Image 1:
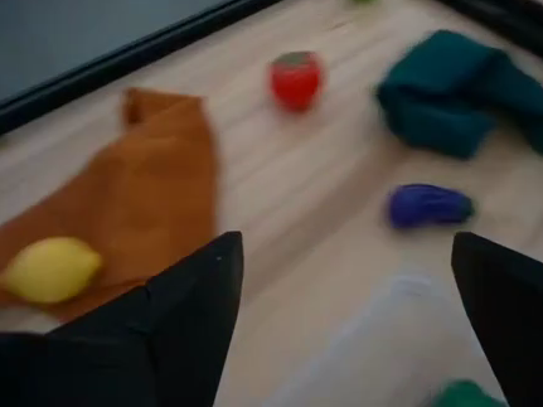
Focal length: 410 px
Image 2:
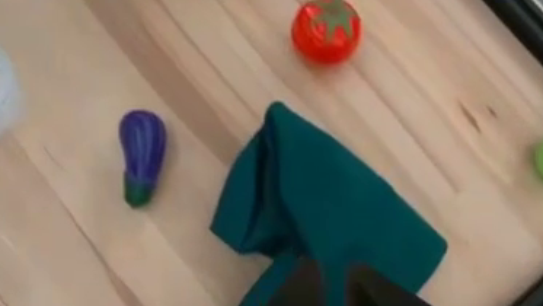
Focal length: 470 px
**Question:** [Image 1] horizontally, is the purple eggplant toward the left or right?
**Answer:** right

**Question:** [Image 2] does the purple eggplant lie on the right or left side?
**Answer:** left

